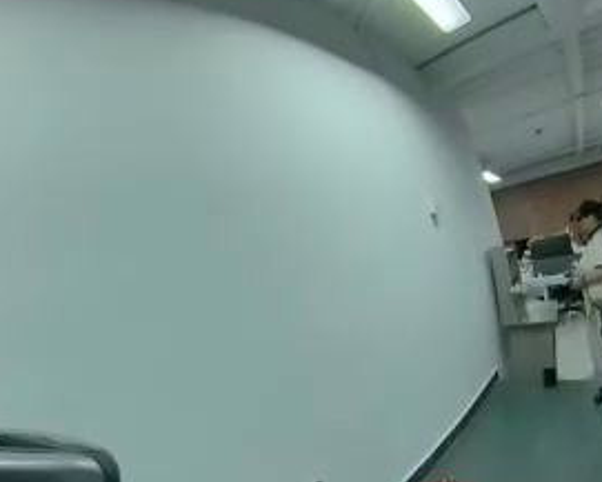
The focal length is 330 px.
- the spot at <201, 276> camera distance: 866 mm
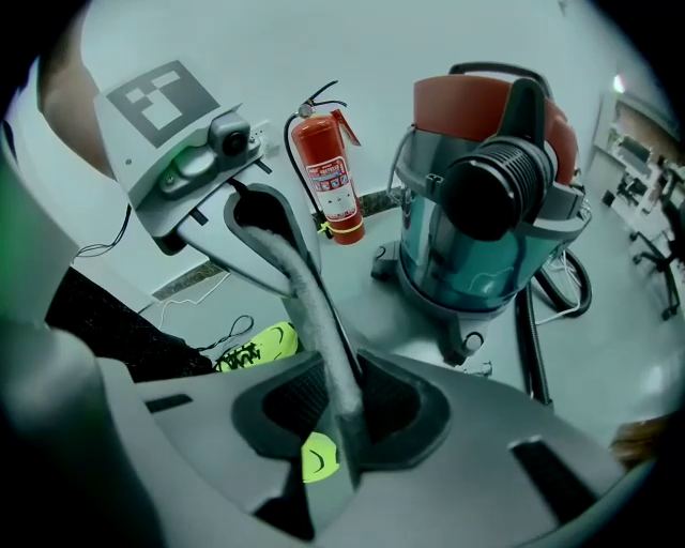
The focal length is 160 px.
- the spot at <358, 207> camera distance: 519 mm
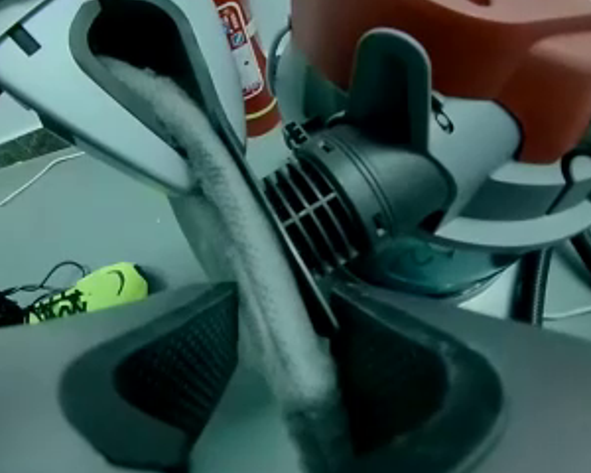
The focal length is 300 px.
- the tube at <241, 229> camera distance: 103 mm
